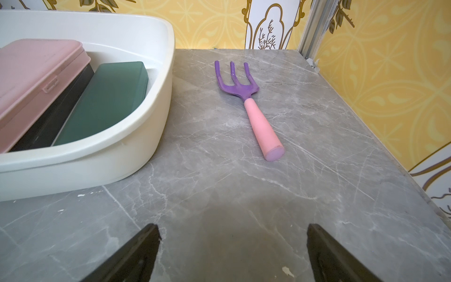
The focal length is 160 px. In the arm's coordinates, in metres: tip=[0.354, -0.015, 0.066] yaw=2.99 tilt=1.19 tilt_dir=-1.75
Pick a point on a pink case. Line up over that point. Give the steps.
Pink case: at (41, 65)
Going straight down, the gripper lands at: (224, 252)
Gap right in the picture ~ -0.235 m
Gap up in the picture ~ 0.170 m
Picture right, in the arm's axes = (cos(yaw), sin(yaw)) = (cos(2.99), sin(2.99)) = (-0.989, 0.151)
Picture up, in the arm's axes = (-sin(yaw), cos(yaw)) = (-0.151, -0.989)
Move = gap right * picture right + gap up * picture up = -0.235 * (-0.989, 0.151) + 0.170 * (-0.151, -0.989) = (0.207, -0.204) m
New position = tip + move = (0.354, -0.015) + (0.207, -0.204) = (0.561, -0.219) m
Length of the move = sqrt(0.207**2 + (-0.204)**2) = 0.291 m
Already lined up (within 0.02 m)? 0.291 >= 0.02, so no
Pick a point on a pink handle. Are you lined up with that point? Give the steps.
Pink handle: at (273, 150)
Going straight down, the gripper lands at: (224, 252)
Gap right in the picture ~ 0.054 m
Gap up in the picture ~ 0.094 m
Picture right, in the arm's axes = (cos(yaw), sin(yaw)) = (cos(2.99), sin(2.99)) = (-0.989, 0.151)
Picture up, in the arm's axes = (-sin(yaw), cos(yaw)) = (-0.151, -0.989)
Move = gap right * picture right + gap up * picture up = 0.054 * (-0.989, 0.151) + 0.094 * (-0.151, -0.989) = (-0.068, -0.085) m
New position = tip + move = (0.354, -0.015) + (-0.068, -0.085) = (0.286, -0.100) m
Length of the move = sqrt((-0.068)**2 + (-0.085)**2) = 0.109 m
Lined up (within 0.02 m)? 0.109 >= 0.02, so no
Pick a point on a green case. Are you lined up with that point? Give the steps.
Green case: at (113, 95)
Going straight down, the gripper lands at: (224, 252)
Gap right in the picture ~ -0.158 m
Gap up in the picture ~ 0.162 m
Picture right, in the arm's axes = (cos(yaw), sin(yaw)) = (cos(2.99), sin(2.99)) = (-0.989, 0.151)
Picture up, in the arm's axes = (-sin(yaw), cos(yaw)) = (-0.151, -0.989)
Move = gap right * picture right + gap up * picture up = -0.158 * (-0.989, 0.151) + 0.162 * (-0.151, -0.989) = (0.132, -0.184) m
New position = tip + move = (0.354, -0.015) + (0.132, -0.184) = (0.486, -0.199) m
Length of the move = sqrt(0.132**2 + (-0.184)**2) = 0.226 m
Lined up (within 0.02 m)? 0.226 >= 0.02, so no
